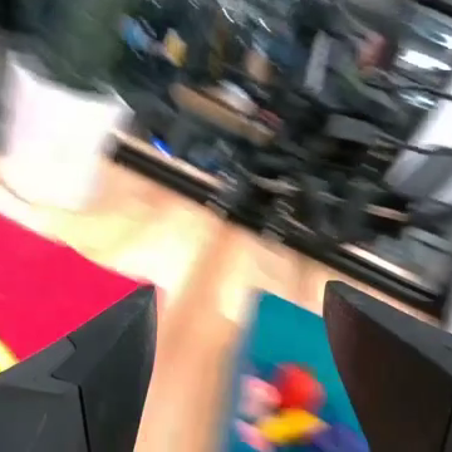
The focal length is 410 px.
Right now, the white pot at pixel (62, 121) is 16.1 in from the gripper tips.
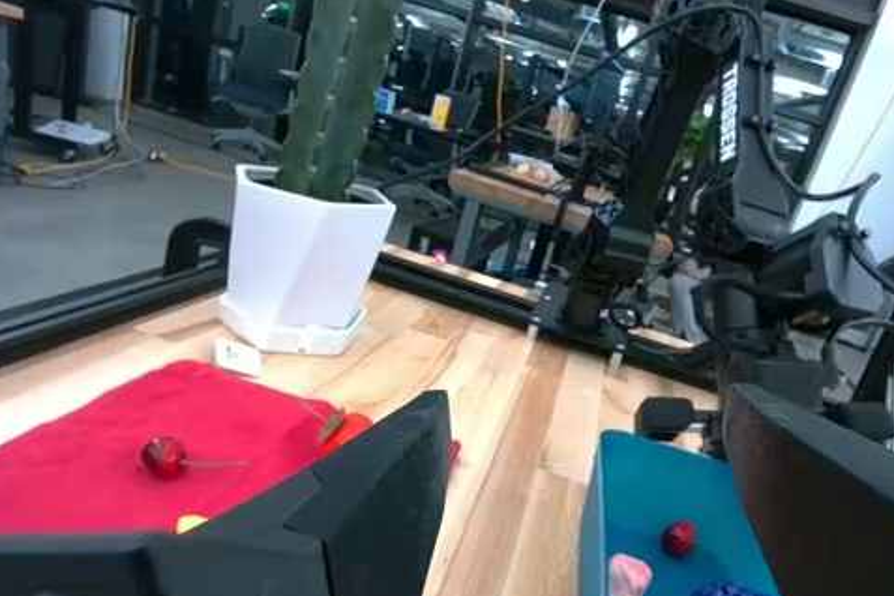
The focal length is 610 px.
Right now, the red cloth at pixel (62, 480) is 13.6 in from the gripper tips.
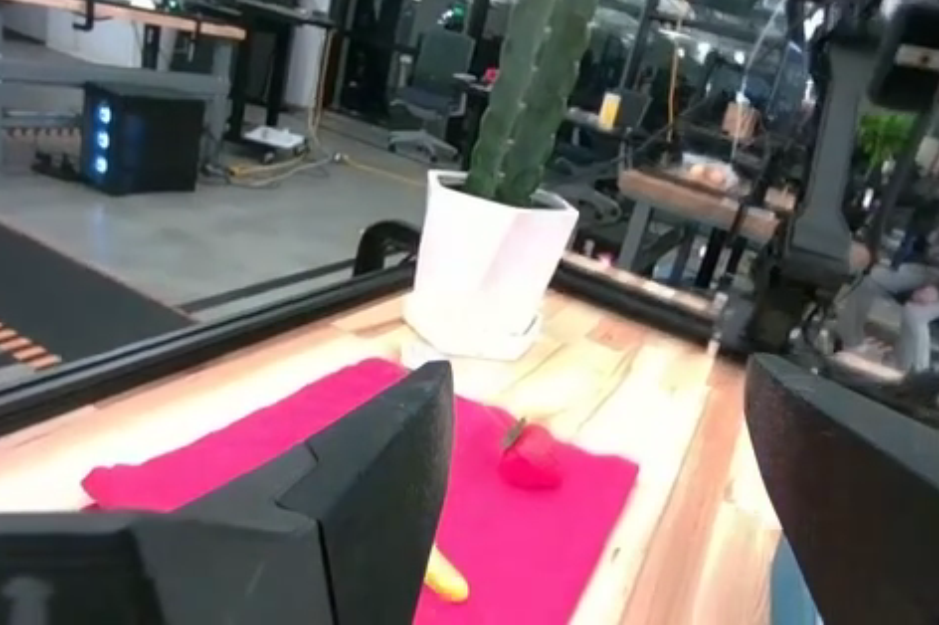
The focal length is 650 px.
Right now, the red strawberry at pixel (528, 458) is 12.4 in from the gripper tips.
